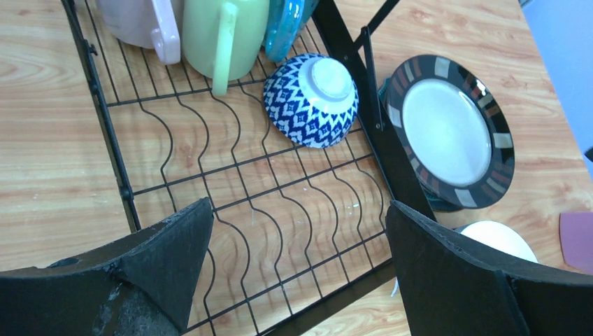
**Measure the gap from the fingertips to the tray at (x=297, y=231). Reply in plain English.**
Around 19.8 centimetres to the tray at (x=297, y=231).

